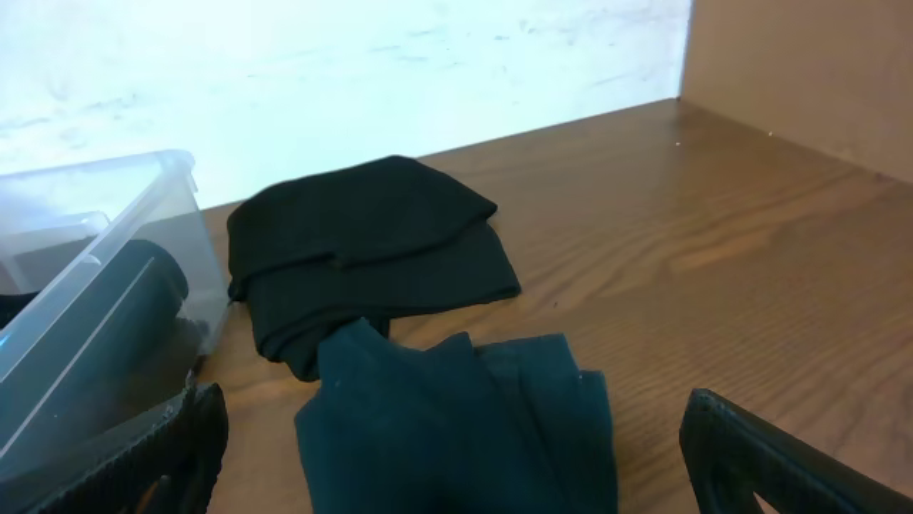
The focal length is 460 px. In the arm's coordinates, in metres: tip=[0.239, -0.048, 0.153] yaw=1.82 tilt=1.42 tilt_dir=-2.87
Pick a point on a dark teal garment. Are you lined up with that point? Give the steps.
Dark teal garment: at (457, 414)
Going straight down, the gripper lands: below the image
Gap right in the image ≈ -0.019 m
Gap up in the image ≈ 0.097 m
Image right, in the arm's axes = (cos(yaw), sin(yaw)) = (cos(1.82), sin(1.82)) = (-0.247, 0.969)
Image up, in the arm's axes = (-sin(yaw), cos(yaw)) = (-0.969, -0.247)
Move = gap right * image right + gap up * image up = -0.019 * (-0.247, 0.969) + 0.097 * (-0.969, -0.247) = (-0.089, -0.042) m
Target = tip + move = (0.239, -0.048) + (-0.089, -0.042) = (0.150, -0.090) m
Distance to move = sqrt((-0.089)^2 + (-0.042)^2) = 0.098 m
Lined up (within 0.02 m)? 0.098 >= 0.02, so no
